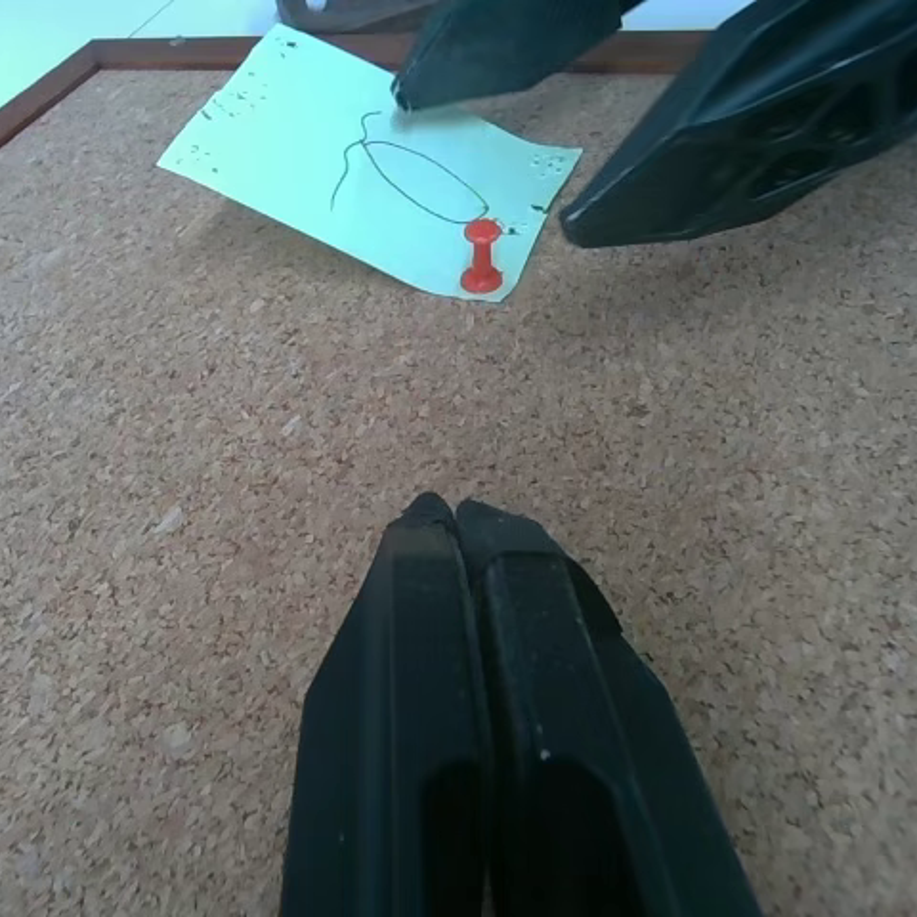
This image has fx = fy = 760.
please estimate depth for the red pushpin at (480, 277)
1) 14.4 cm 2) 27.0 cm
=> 1
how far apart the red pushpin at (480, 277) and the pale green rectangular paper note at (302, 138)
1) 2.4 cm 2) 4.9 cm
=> 2
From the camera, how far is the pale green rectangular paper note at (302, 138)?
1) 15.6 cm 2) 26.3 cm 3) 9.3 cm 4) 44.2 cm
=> 1
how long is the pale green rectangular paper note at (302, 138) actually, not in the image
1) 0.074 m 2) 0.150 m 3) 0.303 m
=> 1
